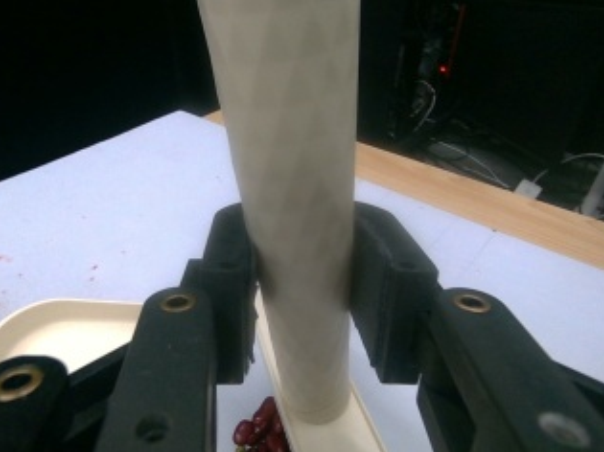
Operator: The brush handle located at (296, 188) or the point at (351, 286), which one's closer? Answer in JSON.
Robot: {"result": "brush handle located at (296, 188)"}
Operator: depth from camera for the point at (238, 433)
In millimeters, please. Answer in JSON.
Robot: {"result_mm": 200}
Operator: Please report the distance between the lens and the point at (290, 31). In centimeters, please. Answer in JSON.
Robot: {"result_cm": 5.8}
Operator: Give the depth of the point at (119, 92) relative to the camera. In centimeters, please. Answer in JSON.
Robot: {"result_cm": 106.4}
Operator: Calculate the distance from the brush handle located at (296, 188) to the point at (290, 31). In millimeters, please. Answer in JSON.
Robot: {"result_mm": 26}
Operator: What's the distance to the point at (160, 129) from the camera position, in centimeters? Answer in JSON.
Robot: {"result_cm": 48.7}
